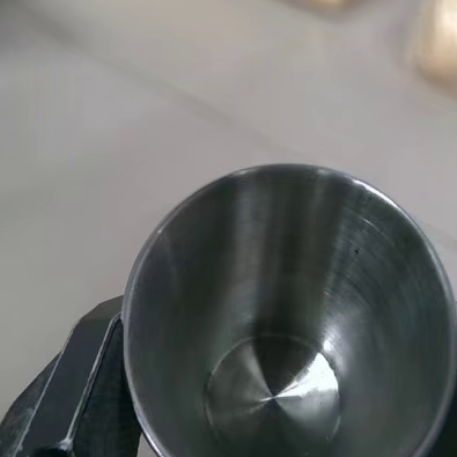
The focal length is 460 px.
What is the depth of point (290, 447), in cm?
9.8
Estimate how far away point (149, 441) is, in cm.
6.4
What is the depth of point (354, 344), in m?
0.097
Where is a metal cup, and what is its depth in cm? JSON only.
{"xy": [292, 312], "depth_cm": 10.5}
